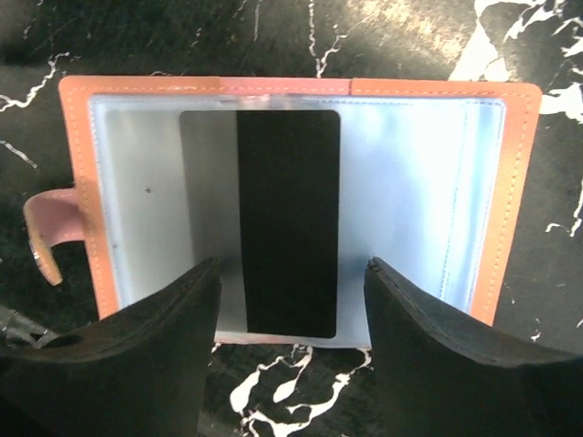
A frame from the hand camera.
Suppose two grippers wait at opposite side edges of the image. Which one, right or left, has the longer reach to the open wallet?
left

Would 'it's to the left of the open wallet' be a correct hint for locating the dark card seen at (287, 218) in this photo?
yes

